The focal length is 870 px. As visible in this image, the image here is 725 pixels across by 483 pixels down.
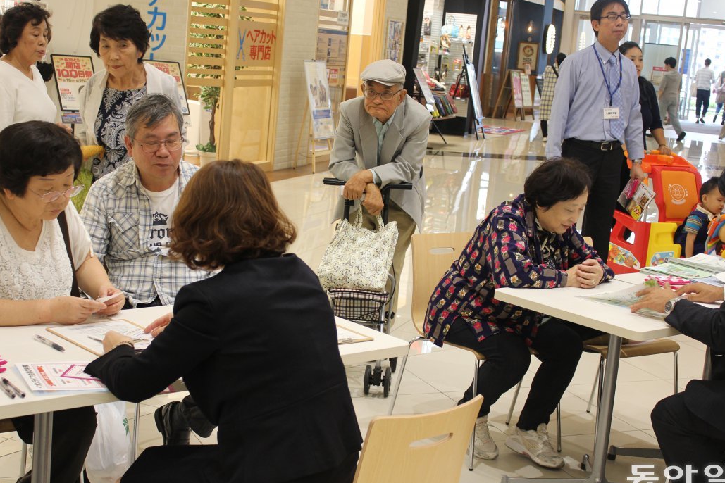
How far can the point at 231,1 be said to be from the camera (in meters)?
9.11

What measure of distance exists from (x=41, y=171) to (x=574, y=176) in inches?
76.7

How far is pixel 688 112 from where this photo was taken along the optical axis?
26051mm

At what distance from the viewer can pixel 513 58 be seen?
2253cm

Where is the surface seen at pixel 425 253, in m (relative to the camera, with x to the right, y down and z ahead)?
(0.29, 0.05, 3.99)

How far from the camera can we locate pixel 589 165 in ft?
18.4

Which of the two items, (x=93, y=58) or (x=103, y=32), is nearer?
(x=103, y=32)

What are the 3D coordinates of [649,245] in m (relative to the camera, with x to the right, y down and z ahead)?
(2.02, 0.03, 6.11)

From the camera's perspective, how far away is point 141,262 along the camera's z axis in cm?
319

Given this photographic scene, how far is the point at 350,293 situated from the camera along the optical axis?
12.9 feet

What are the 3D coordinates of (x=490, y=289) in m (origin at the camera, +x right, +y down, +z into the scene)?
(0.53, 0.20, 3.58)

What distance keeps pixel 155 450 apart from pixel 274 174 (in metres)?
8.24

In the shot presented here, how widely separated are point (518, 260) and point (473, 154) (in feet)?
34.9

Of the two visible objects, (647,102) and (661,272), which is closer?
(661,272)

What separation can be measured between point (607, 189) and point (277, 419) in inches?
169

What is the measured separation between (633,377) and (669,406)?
6.29ft

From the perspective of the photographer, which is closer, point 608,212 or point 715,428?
point 715,428

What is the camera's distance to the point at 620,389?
4616 millimetres

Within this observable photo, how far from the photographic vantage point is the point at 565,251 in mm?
3703

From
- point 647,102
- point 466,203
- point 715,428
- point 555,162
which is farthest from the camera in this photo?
point 466,203

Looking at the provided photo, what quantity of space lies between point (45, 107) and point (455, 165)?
27.2 ft

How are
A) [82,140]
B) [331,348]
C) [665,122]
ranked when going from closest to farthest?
1. [331,348]
2. [82,140]
3. [665,122]

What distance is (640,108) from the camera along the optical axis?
5.91 m
